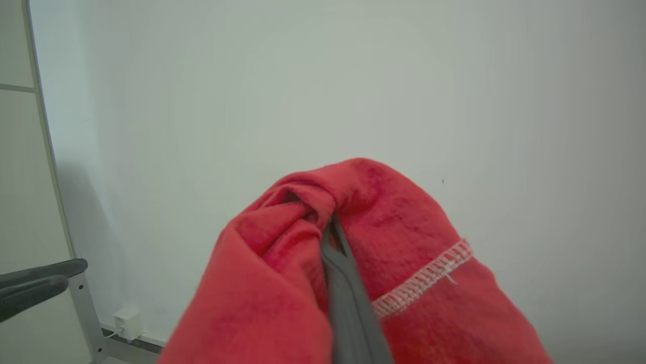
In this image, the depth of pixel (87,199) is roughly 84.9 cm.
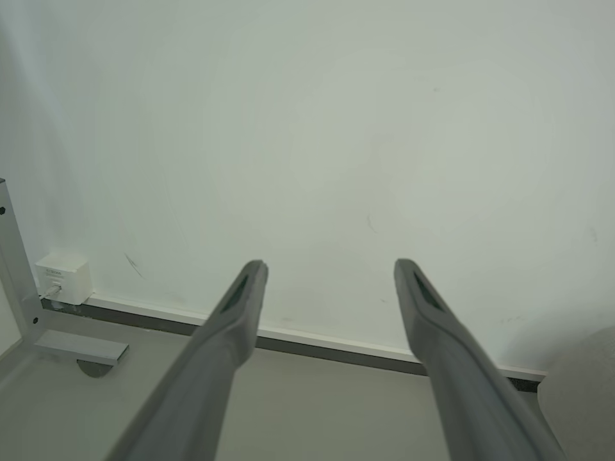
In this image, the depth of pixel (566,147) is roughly 49.9 cm.
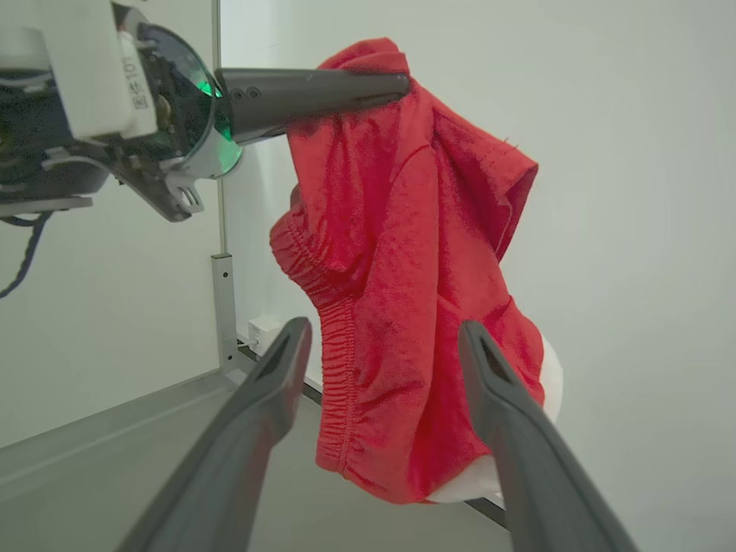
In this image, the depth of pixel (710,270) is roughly 40.6 cm.
